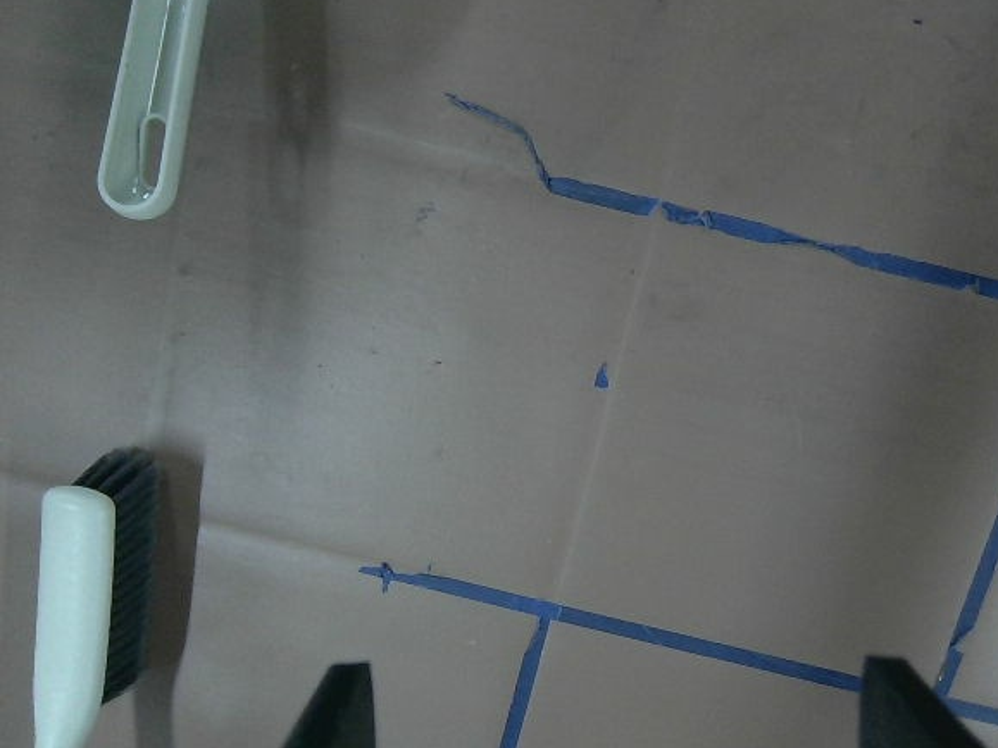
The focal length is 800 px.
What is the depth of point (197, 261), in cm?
44.9
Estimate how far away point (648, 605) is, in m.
0.472
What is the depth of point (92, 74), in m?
0.433
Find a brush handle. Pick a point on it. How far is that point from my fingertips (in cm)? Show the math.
Where the fingertips would meet: pixel (614, 679), depth ≈ 16.0 cm
Brush handle: pixel (78, 516), depth ≈ 42.0 cm
Ahead = object depth − fingertip depth = 42.0 − 16.0 = 26.0 cm
Right of the fingertips ≈ -26.2 cm
Down from the fingertips ≈ 0.8 cm
Straight-line distance = √(ahead² + right² + down²) = √(26.0² + (-26.2)² + 0.8²) = 36.9 cm
